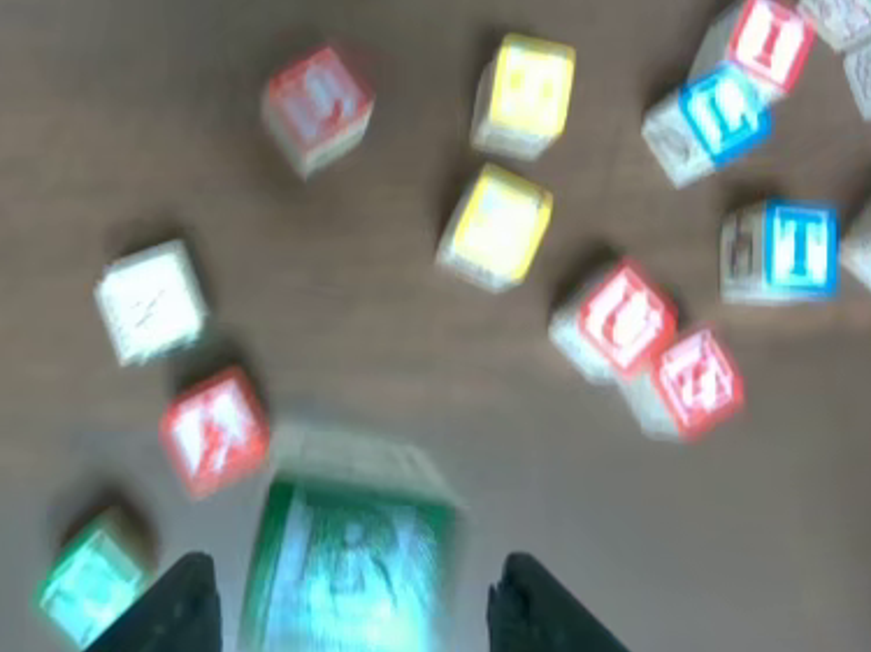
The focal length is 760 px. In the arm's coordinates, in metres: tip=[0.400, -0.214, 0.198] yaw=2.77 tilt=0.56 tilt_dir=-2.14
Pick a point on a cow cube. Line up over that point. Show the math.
Cow cube: pixel (149, 298)
Going straight down, the gripper lands at: (284, 464)
Gap right in the picture ≈ -0.048 m
Gap up in the picture ≈ 0.061 m
Picture right, in the arm's axes = (cos(yaw), sin(yaw)) = (cos(2.77), sin(2.77)) = (-0.932, 0.363)
Picture up, in the arm's axes = (-sin(yaw), cos(yaw)) = (-0.363, -0.932)
Move = gap right × picture right + gap up × picture up = -0.048 × (-0.932, 0.363) + 0.061 × (-0.363, -0.932) = (0.023, -0.074) m
Goal = tip + move = (0.400, -0.214) + (0.023, -0.074) = (0.423, -0.288) m
Length of the move = √(0.023² + (-0.074)²) = 0.077 m
Already lined up (within 0.02 m)? 0.077 ≥ 0.02, so no
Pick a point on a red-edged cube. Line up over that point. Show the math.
Red-edged cube: pixel (217, 435)
Going straight down, the gripper lands at: (284, 464)
Gap right in the picture ≈ -0.024 m
Gap up in the picture ≈ 0.013 m
Picture right, in the arm's axes = (cos(yaw), sin(yaw)) = (cos(2.77), sin(2.77)) = (-0.932, 0.363)
Picture up, in the arm's axes = (-sin(yaw), cos(yaw)) = (-0.363, -0.932)
Move = gap right × picture right + gap up × picture up = -0.024 × (-0.932, 0.363) + 0.013 × (-0.363, -0.932) = (0.018, -0.021) m
Goal = tip + move = (0.400, -0.214) + (0.018, -0.021) = (0.418, -0.235) m
Length of the move = √(0.018² + (-0.021)²) = 0.028 m
Already lined up (within 0.02 m)? 0.028 ≥ 0.02, so no
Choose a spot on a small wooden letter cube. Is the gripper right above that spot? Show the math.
Small wooden letter cube: pixel (500, 221)
Going straight down, the gripper lands at: (284, 464)
Gap right in the picture ≈ 0.077 m
Gap up in the picture ≈ 0.091 m
Picture right, in the arm's axes = (cos(yaw), sin(yaw)) = (cos(2.77), sin(2.77)) = (-0.932, 0.363)
Picture up, in the arm's axes = (-sin(yaw), cos(yaw)) = (-0.363, -0.932)
Move = gap right × picture right + gap up × picture up = 0.077 × (-0.932, 0.363) + 0.091 × (-0.363, -0.932) = (-0.105, -0.057) m
Goal = tip + move = (0.400, -0.214) + (-0.105, -0.057) = (0.295, -0.271) m
Length of the move = √((-0.105)² + (-0.057)²) = 0.119 m
Lined up (within 0.02 m)? 0.119 ≥ 0.02, so no
